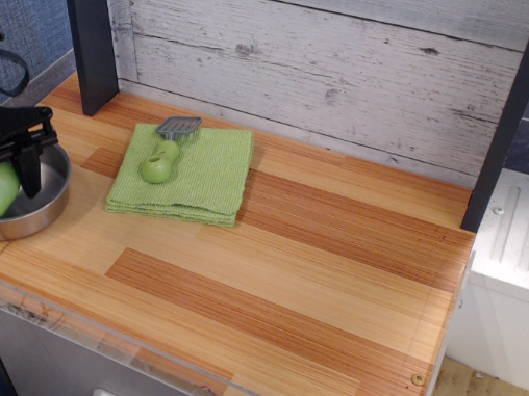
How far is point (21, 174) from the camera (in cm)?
47.5
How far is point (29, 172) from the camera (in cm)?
46.0
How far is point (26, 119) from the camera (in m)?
0.442
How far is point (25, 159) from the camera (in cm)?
45.0
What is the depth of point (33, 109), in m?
0.448
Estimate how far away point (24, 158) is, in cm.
44.9
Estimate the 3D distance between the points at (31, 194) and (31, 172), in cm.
2.5
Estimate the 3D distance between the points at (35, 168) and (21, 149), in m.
0.020
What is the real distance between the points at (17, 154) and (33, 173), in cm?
2.0
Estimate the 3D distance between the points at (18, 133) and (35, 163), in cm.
2.5
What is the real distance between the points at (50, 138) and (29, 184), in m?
0.038
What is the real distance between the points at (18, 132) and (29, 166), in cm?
3.0
